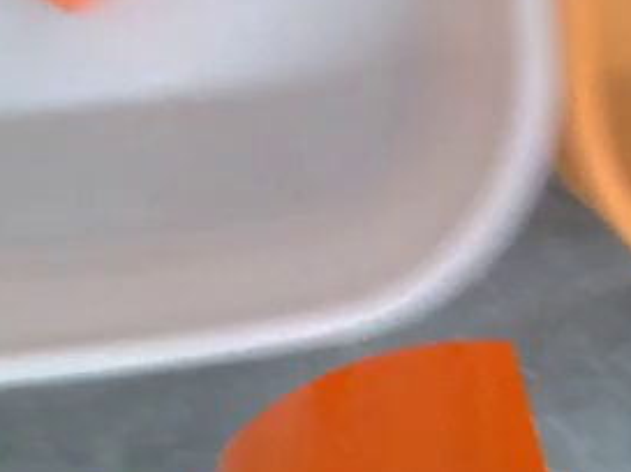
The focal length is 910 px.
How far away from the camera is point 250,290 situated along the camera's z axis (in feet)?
0.639

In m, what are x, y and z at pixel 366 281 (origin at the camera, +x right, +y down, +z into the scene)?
(0.010, 0.009, 0.181)

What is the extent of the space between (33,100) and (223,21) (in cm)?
5.1

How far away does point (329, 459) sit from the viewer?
0.076 meters

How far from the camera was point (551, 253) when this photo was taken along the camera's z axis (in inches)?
9.53

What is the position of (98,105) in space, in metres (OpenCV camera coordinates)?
(-0.054, -0.032, 0.225)

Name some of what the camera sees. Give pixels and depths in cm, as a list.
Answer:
- orange block [384,463]: 7.4 cm

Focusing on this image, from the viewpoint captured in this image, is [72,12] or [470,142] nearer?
[470,142]

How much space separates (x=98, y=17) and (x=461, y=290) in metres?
0.116

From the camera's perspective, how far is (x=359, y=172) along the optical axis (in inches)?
9.06

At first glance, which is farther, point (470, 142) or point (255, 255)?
point (255, 255)

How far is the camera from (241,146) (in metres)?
0.229

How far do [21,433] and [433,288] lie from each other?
0.124 metres

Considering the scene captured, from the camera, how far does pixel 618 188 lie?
174mm

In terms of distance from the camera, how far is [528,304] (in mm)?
243

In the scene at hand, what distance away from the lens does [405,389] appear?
81 mm

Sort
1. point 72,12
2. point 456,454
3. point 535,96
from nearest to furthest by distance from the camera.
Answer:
point 456,454, point 535,96, point 72,12

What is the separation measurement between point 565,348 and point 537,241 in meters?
0.030
